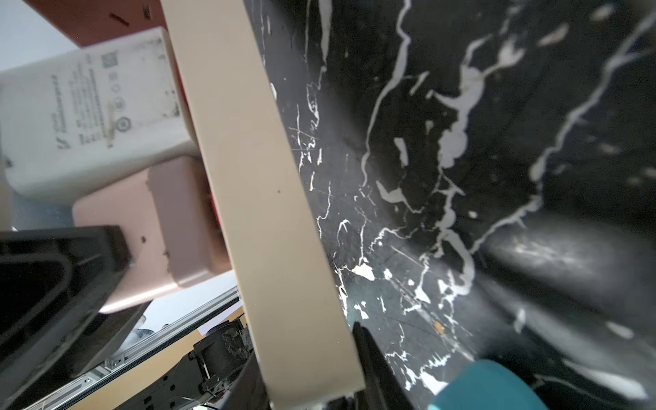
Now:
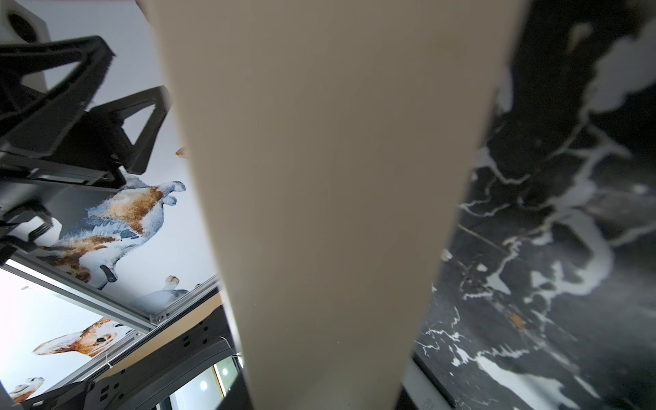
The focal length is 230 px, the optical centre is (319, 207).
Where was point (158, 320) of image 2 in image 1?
[114, 365]
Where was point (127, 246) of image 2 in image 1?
hidden
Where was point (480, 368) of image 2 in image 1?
[425, 386]
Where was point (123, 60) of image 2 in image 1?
hidden
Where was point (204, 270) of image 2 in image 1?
[175, 309]
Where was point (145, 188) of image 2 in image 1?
hidden
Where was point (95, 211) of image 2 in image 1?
hidden
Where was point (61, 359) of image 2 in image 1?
out of view
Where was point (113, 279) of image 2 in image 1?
hidden
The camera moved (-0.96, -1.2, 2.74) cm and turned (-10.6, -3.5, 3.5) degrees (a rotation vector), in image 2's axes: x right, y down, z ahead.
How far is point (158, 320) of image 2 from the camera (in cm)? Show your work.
Match in image 1: (114, 365)
Lens distortion: small, but non-square pixels can throw off triangulation
Depth: about 67.8 cm
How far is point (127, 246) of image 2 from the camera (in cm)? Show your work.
Match in image 1: hidden, so can't triangulate
Depth: about 52.1 cm
